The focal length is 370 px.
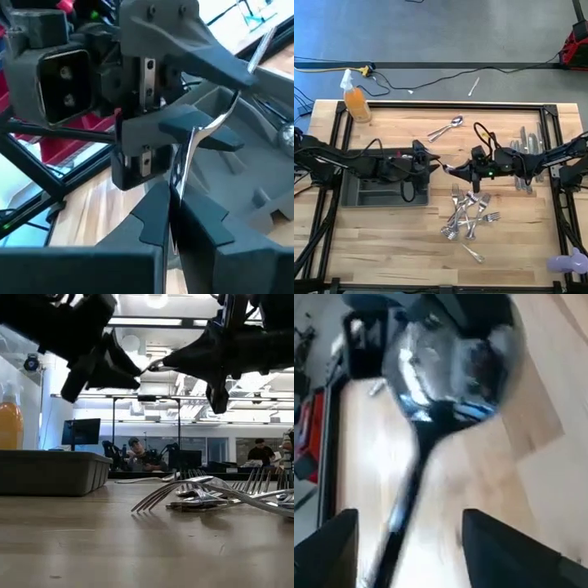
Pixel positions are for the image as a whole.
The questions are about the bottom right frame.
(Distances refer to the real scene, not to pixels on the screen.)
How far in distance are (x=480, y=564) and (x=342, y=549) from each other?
0.036 m

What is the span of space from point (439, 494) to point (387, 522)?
0.267 feet

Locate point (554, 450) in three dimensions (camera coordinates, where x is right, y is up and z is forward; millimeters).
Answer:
(81, -7, 286)

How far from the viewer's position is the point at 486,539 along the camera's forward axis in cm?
8.7

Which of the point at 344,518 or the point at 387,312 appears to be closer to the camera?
the point at 344,518

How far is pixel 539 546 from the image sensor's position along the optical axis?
0.082 meters

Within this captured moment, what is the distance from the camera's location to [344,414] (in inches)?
23.70

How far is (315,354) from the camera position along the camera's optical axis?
3476 millimetres

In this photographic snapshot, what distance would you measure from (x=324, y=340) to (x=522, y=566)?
3749 mm

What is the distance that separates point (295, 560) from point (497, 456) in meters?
0.269

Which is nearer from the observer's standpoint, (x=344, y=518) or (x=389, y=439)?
(x=344, y=518)

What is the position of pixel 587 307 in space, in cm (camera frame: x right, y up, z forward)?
(11.3, 10.5, 31.6)

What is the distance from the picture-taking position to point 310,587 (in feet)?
0.188

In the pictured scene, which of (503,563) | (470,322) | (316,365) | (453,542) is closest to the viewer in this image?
(503,563)

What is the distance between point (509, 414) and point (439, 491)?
9.6 cm

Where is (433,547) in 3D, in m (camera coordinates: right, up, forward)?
(-0.008, -0.097, 0.337)

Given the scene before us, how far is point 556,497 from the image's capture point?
270 millimetres

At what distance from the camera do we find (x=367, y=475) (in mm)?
472

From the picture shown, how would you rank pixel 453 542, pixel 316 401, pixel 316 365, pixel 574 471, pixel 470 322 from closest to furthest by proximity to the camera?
pixel 470 322 → pixel 574 471 → pixel 453 542 → pixel 316 401 → pixel 316 365

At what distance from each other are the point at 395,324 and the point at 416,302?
63mm

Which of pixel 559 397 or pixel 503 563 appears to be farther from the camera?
pixel 559 397

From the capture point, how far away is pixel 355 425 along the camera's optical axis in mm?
554

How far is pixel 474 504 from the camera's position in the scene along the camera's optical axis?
0.322 m
